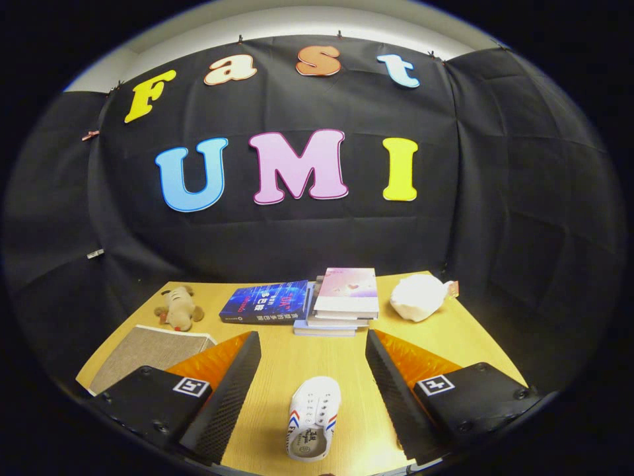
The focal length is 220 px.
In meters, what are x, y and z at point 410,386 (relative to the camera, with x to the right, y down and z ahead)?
(0.042, 0.076, 0.068)

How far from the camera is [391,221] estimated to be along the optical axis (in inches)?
34.46

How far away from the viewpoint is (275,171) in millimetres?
773

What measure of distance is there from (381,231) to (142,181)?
1.11 meters

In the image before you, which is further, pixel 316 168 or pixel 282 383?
pixel 316 168

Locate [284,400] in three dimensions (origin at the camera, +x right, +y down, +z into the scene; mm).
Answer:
(-65, 365, 307)

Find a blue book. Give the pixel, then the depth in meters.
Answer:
(265, 302), 0.603 meters

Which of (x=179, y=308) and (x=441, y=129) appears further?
(x=441, y=129)

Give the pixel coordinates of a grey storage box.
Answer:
(153, 354)

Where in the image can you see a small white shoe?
(313, 416)

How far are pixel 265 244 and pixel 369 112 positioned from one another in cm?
76.3

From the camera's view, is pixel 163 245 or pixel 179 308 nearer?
pixel 179 308

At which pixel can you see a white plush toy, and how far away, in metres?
[419,297], 0.509 metres

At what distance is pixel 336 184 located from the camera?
0.81m

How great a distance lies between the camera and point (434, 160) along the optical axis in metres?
0.80

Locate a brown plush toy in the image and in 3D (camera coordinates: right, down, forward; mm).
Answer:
(178,308), at (-446, 254, 559)

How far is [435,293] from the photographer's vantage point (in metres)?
0.51

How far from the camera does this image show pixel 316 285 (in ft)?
2.25

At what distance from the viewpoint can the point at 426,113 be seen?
2.394 feet

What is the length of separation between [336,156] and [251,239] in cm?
50.4

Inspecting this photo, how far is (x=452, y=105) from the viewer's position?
712 millimetres

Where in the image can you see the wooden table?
[292,357]

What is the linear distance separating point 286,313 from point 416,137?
0.92 metres
